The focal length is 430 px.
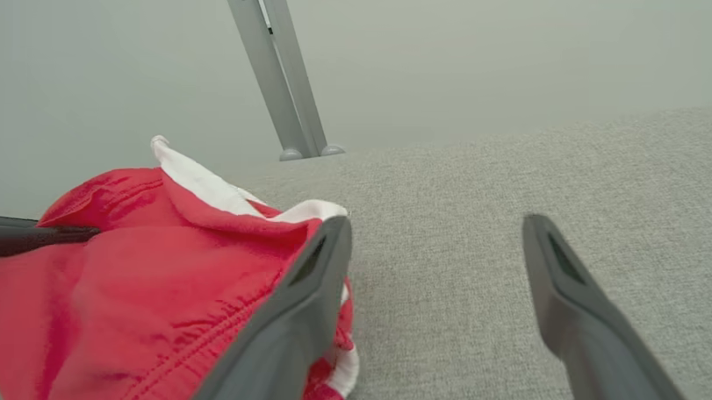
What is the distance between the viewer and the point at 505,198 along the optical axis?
0.27 metres

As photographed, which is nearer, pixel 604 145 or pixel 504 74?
pixel 604 145

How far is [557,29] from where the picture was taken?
552mm

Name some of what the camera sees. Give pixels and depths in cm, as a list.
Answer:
- grey metal post [262,20]: 61.6 cm

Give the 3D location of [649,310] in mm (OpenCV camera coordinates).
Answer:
(128, 49, 173)

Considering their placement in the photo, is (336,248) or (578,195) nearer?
(336,248)

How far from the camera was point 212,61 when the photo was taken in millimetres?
656

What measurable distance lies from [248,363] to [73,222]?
261mm

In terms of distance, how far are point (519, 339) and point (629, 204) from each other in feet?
0.40

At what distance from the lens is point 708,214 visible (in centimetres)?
21.3

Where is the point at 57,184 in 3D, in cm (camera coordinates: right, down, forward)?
(-50.3, -2.7, 80.9)

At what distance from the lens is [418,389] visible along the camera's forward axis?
0.567 feet

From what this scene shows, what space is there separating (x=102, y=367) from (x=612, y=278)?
20.6cm

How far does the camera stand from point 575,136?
1.076ft

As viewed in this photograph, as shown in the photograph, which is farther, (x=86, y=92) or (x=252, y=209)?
(x=86, y=92)

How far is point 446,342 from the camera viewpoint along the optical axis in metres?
0.19

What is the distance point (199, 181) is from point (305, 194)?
11.1cm

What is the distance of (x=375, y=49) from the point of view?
1.981ft
